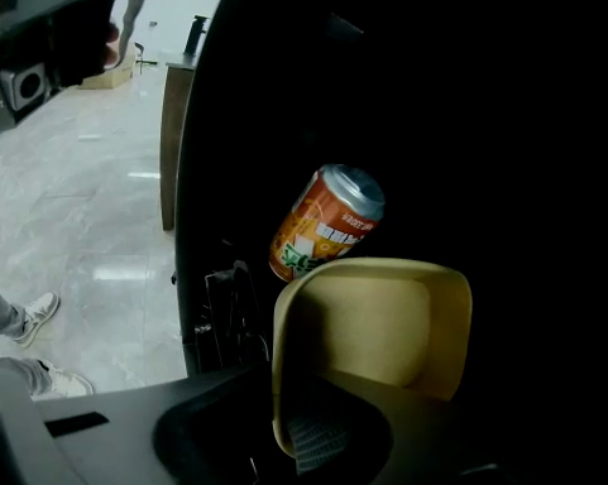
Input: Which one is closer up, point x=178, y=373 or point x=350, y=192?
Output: point x=350, y=192
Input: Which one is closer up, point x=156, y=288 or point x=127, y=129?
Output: point x=156, y=288
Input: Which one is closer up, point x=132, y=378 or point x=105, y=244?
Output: point x=132, y=378
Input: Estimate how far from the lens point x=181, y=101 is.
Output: roughly 459 mm
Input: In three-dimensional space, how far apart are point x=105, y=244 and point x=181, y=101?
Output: roughly 719 mm
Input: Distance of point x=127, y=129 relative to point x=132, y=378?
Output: roughly 1916 mm
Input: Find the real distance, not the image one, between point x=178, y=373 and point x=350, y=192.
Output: roughly 799 mm
